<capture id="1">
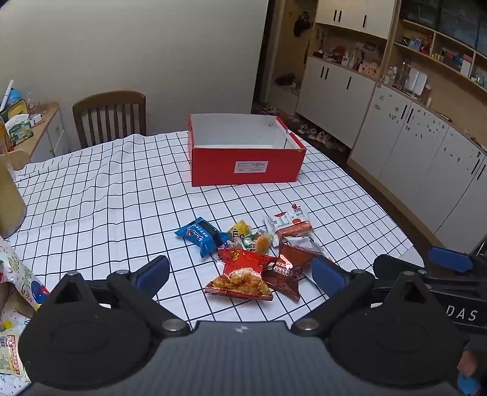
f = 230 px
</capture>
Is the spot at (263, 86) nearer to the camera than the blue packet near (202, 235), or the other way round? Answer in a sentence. Out of the blue packet near (202, 235) and the spot at (263, 86), closest to the camera is the blue packet near (202, 235).
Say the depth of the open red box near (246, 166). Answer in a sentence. The open red box near (246, 166) sits 526 mm from the camera.
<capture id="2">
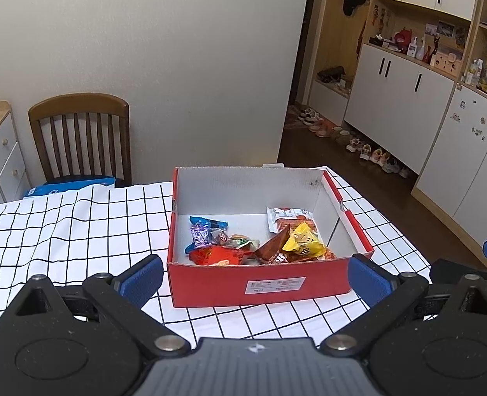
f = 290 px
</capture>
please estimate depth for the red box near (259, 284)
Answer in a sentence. From the lens, the red box near (259, 284) is about 366 mm away.
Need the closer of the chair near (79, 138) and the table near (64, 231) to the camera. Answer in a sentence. For the chair near (79, 138) versus the table near (64, 231), closer to the camera is the table.
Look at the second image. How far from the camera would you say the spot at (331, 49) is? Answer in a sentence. The range from the camera to the spot at (331, 49) is 2727 mm.
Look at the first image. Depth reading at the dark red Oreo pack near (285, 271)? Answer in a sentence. The dark red Oreo pack near (285, 271) lies at roughly 343 mm from the camera.
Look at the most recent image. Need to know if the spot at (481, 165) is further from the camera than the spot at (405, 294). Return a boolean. True
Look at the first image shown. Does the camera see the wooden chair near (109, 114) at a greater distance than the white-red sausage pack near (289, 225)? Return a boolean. True
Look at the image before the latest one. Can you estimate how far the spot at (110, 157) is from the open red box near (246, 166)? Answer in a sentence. Going straight from the open red box near (246, 166) to the spot at (110, 157) covers 396 mm.
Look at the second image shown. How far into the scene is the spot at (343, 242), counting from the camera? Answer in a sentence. Relative to the camera, the spot at (343, 242) sits at a depth of 448 mm.
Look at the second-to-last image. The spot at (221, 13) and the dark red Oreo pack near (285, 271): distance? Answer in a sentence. The 3D distance between the spot at (221, 13) and the dark red Oreo pack near (285, 271) comes to 1366 mm.
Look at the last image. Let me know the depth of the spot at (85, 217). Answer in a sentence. The camera is separated from the spot at (85, 217) by 496 mm.
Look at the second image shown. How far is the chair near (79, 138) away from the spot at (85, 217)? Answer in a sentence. A string stretched from the chair near (79, 138) to the spot at (85, 217) would measure 707 mm.
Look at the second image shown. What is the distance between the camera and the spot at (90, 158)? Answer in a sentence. In camera coordinates, the spot at (90, 158) has a depth of 1083 mm.
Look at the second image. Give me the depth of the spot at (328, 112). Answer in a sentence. The camera is separated from the spot at (328, 112) by 2780 mm.
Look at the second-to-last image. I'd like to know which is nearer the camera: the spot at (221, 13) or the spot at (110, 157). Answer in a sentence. Of the spot at (110, 157) and the spot at (221, 13), the one nearer the lens is the spot at (110, 157).
